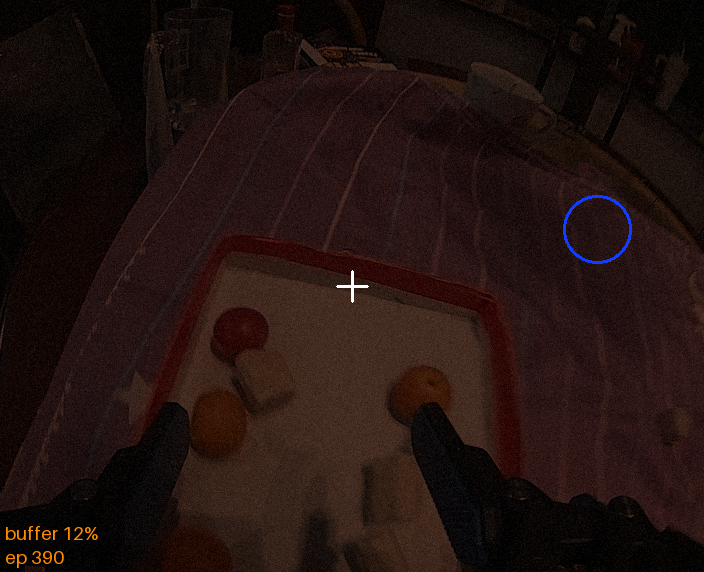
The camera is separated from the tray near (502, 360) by 25.3 centimeters.
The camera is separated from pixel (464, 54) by 132.9 centimeters.
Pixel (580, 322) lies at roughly 32.7 centimeters from the camera.
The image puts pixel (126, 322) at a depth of 22.9 centimeters.
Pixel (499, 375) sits 25.1 centimeters from the camera.
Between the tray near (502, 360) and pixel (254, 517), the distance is 18.2 centimeters.
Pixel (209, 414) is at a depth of 17.8 centimeters.
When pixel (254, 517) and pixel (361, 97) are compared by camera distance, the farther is pixel (361, 97).
